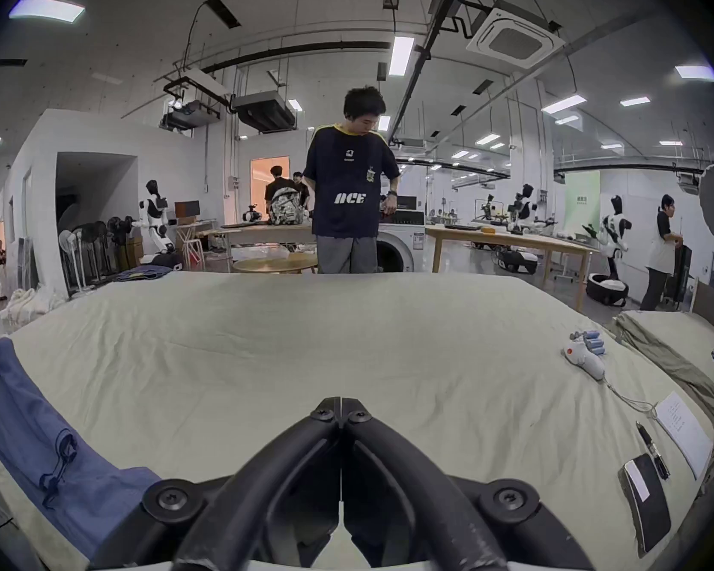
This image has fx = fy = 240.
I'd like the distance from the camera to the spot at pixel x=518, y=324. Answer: About 22.3in
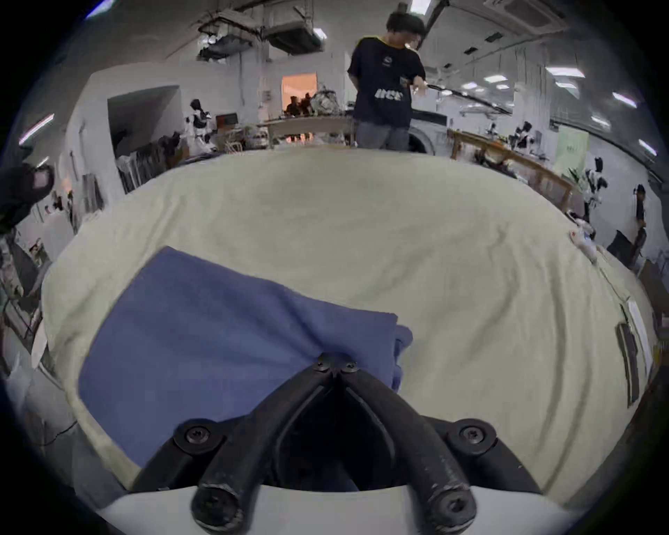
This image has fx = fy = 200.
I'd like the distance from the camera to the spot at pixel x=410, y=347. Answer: About 5.4in
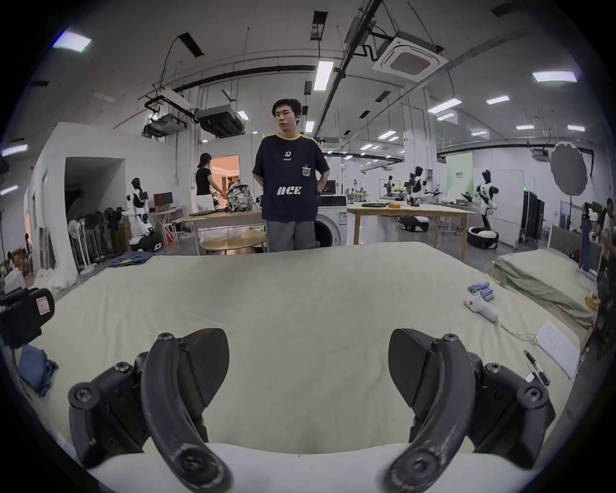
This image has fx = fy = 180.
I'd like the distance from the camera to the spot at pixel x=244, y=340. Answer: About 14.2in
